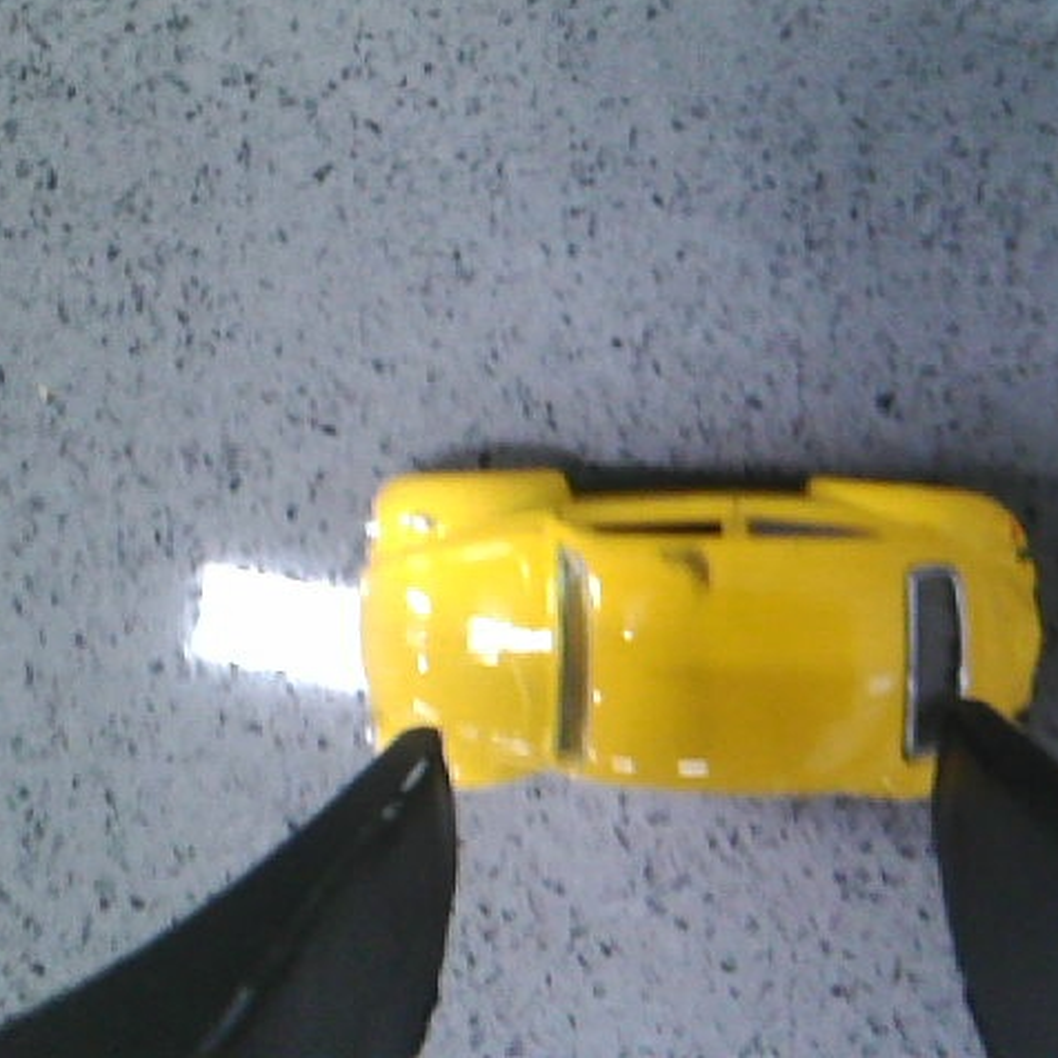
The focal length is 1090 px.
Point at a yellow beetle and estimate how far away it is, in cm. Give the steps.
Pixel: (694, 641)
Endpoints: (364, 624), (1039, 641)
Apparent size = sqrt((1039 - 364)^2 + (641 - 624)^2) = 675 px
Actual size: about 9.8 cm
Distance = focal length * actual size / apparent size = 1090 * 9.8 / 675 = 15.8 cm
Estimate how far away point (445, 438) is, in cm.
18.1
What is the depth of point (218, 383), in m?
0.182
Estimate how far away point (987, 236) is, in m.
0.176
